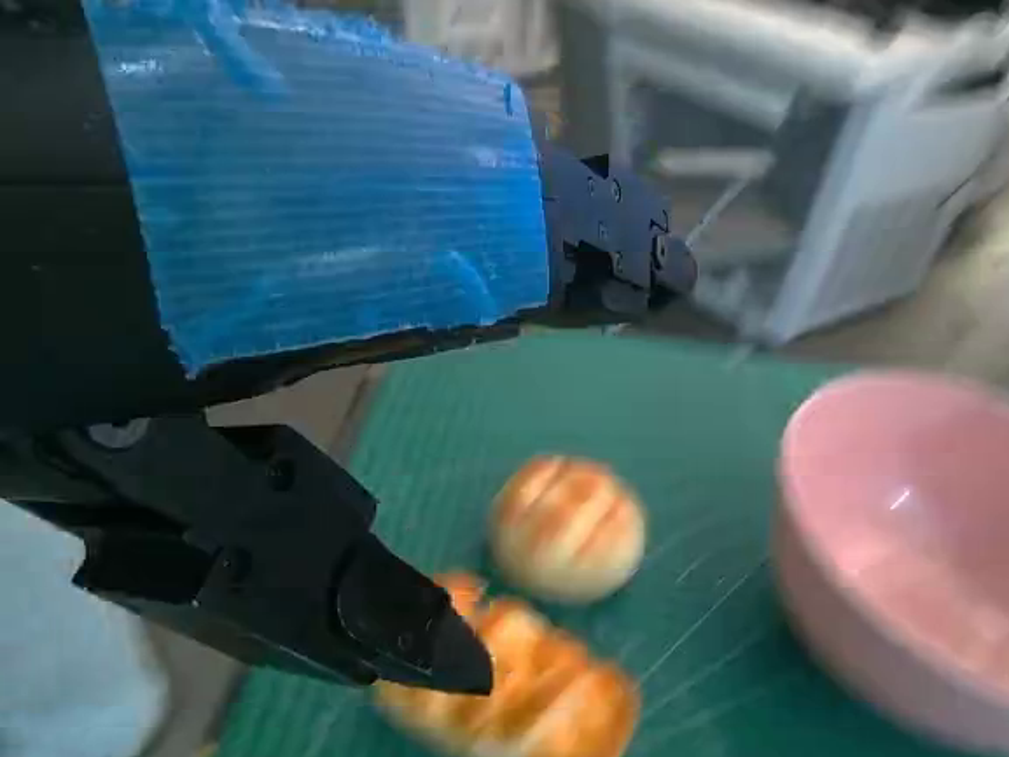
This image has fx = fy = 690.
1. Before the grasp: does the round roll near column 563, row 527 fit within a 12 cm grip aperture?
Yes.
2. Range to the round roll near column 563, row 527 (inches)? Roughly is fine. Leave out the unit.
13
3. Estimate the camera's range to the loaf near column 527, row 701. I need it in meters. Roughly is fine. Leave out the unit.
0.25
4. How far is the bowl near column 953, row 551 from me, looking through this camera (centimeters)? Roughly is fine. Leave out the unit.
39
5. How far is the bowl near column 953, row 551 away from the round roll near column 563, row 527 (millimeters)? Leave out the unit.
234
